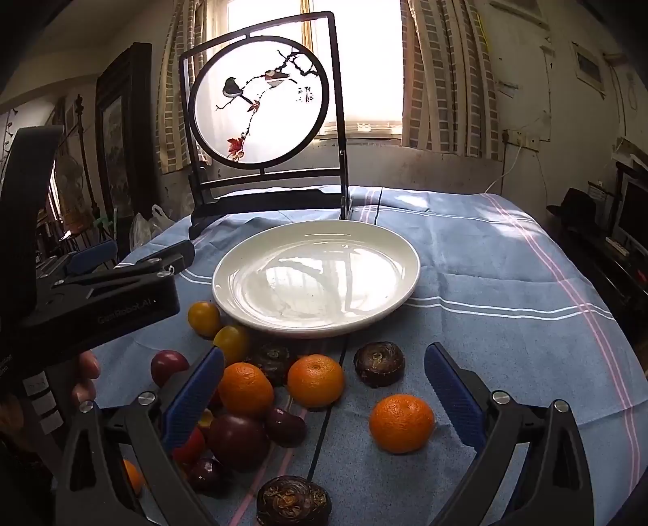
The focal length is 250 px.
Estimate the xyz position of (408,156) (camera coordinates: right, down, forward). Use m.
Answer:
(0.371, -0.538, 0.990)

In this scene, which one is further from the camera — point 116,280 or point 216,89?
point 216,89

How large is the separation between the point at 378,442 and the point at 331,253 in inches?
10.68

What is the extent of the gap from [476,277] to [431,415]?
0.233 metres

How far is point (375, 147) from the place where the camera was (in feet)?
3.310

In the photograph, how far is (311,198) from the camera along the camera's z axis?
488mm

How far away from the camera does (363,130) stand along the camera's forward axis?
978mm

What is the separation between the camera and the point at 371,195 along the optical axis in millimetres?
599

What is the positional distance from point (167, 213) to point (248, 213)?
1272 millimetres

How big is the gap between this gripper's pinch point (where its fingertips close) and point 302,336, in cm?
8.5

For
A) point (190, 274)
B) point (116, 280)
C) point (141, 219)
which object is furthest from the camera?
point (141, 219)

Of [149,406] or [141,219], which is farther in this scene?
[141,219]

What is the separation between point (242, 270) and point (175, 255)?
0.200m

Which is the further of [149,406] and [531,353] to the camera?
[531,353]

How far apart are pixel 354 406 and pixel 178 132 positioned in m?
1.361

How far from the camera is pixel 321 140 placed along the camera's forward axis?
1.048m

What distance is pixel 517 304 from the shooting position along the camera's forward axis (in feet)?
0.791

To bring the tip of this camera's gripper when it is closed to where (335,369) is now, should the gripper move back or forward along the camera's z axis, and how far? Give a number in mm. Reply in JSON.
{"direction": "forward", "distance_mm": 45}

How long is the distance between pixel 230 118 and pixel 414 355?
52.0 centimetres

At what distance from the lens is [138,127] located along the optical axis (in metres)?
0.988

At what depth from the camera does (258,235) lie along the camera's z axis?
0.378 metres

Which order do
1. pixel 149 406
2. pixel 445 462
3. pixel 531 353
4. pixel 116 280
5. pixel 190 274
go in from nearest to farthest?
pixel 149 406 → pixel 116 280 → pixel 445 462 → pixel 531 353 → pixel 190 274

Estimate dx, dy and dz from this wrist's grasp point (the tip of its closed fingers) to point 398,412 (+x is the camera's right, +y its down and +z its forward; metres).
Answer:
(0.044, 0.050, 0.005)

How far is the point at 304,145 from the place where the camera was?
0.437m

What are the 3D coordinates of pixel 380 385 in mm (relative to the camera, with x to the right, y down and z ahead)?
(44, 88, 183)

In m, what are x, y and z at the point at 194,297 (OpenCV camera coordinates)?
(-0.180, 0.030, 0.307)

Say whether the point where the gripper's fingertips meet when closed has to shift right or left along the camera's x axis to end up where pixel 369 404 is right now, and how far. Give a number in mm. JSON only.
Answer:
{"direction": "right", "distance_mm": 33}
